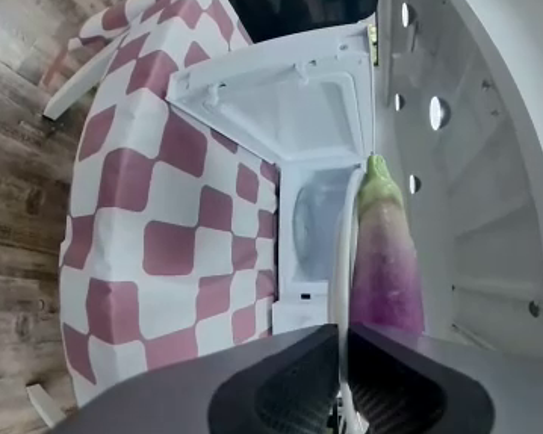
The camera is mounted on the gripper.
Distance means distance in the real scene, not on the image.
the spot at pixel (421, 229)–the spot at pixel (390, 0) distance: 562 centimeters
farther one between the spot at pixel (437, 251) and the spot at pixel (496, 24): the spot at pixel (437, 251)
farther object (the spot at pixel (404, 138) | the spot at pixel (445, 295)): the spot at pixel (404, 138)
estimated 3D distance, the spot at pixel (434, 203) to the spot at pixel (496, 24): 427 centimeters
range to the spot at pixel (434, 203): 448 centimeters
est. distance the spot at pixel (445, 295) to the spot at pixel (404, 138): 415 centimeters
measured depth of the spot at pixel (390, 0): 351 centimeters
